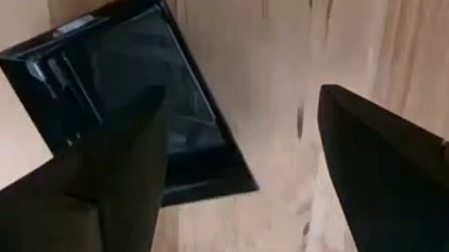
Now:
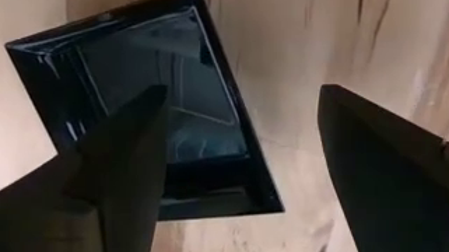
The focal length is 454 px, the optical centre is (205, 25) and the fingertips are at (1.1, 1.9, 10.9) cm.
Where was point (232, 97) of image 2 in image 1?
[202, 88]
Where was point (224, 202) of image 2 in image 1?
[205, 186]
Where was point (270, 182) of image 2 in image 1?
[244, 164]
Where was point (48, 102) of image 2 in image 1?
[40, 107]
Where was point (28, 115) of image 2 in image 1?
[26, 122]
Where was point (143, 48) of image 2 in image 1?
[122, 50]
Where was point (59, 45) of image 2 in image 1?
[45, 52]
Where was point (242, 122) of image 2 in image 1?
[214, 112]
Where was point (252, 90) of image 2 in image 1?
[222, 81]
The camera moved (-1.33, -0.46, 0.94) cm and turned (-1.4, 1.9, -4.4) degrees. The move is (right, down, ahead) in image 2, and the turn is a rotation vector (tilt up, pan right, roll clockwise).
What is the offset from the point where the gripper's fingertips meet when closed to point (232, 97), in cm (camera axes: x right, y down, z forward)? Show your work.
Same point in image 1: (202, 88)
Lens distortion: small
Without the rotation = (202, 88) rotated by (1.4, -1.9, 4.4) degrees = (183, 76)
Shift in x = 183 - 232 = -49 px
Pixels from centre = 183 - 205 = -22 px
Depth = (focal length × move right - pixels from centre × move ahead) / shift = (454 × (-1.33) - (-22) × 0.94) / (-49) = (-603.82 - (-20.68)) / (-49) = -583.14 / (-49) = 11.9 cm
Right of the camera = (x - centre x) × depth / focal length = (232 - 205) × 11.9 / 454 = 0.7 cm
Down from the camera = (y - centre y) × depth / focal length = (97 - 25) × 11.9 / 454 = 1.9 cm
From the fingertips = (right, down, depth) - fingertips = (0.7, 1.9, 11.9) - (1.1, 1.9, 10.9) = (-0.4, 0.0, 1.0) cm
Between the fingers? maybe
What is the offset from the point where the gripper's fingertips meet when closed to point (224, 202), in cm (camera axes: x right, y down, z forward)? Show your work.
Same point in image 1: (205, 186)
Lens distortion: small
Without the rotation = (205, 186) rotated by (1.4, -1.9, 4.4) degrees = (178, 173)
Shift in x = 178 - 224 = -46 px
Pixels from centre = 178 - 205 = -27 px
Depth = (focal length × move right - pixels from centre × move ahead) / shift = (454 × (-1.33) - (-27) × 0.94) / (-46) = (-603.82 - (-25.38)) / (-46) = -578.44 / (-46) = 12.6 cm
Right of the camera = (x - centre x) × depth / focal length = (224 - 205) × 12.6 / 454 = 0.5 cm
Down from the camera = (y - centre y) × depth / focal length = (202 - 25) × 12.6 / 454 = 4.9 cm
From the fingertips = (right, down, depth) - fingertips = (0.5, 4.9, 12.6) - (1.1, 1.9, 10.9) = (-0.6, 3.0, 1.7) cm
Between the fingers? no
